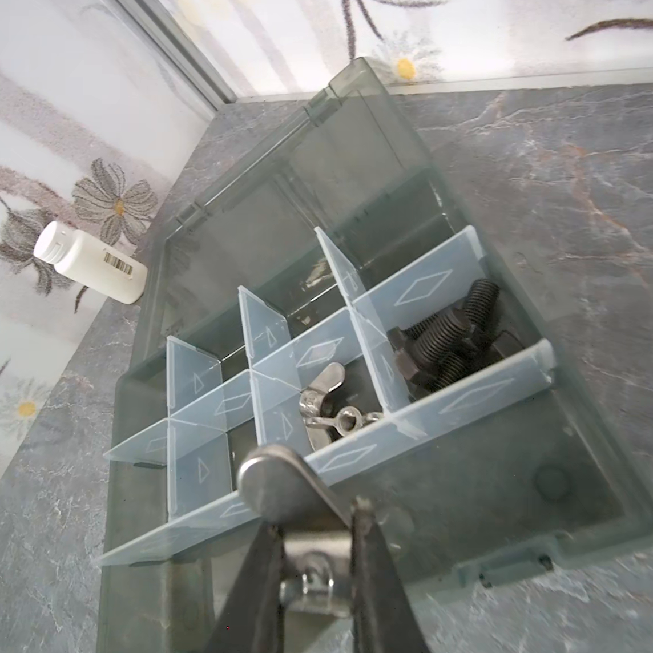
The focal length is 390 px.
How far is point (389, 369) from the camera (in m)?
0.206
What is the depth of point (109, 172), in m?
0.515
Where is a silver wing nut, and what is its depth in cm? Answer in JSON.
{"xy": [276, 484], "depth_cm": 8.3}
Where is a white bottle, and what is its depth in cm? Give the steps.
Position in the image: (93, 261)
Edges: (80, 283), (103, 241)
Apparent size = √((103 - 80)² + (283 - 241)²) = 48 px
Actual size ≈ 4.9 cm
Distance = focal length · actual size / apparent size = 390 · 4.9 / 48 = 39.8 cm
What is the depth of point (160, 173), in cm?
55.9
